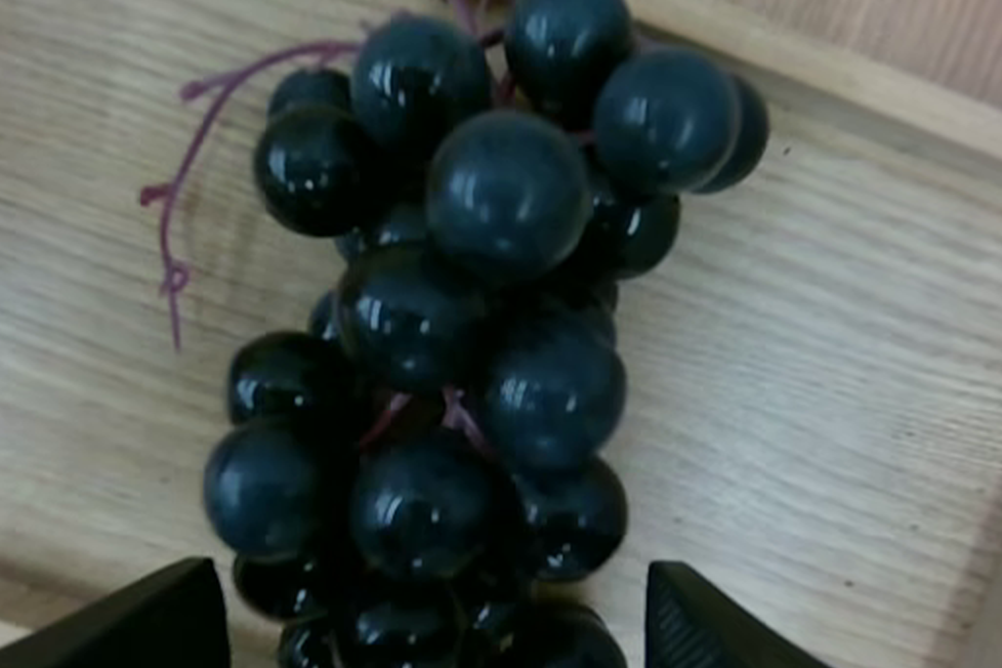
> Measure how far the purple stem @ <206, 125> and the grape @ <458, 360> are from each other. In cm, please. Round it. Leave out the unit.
8
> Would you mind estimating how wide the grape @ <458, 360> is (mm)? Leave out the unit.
21
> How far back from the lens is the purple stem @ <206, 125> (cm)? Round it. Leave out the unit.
14
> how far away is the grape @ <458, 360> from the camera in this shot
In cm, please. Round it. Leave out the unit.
10
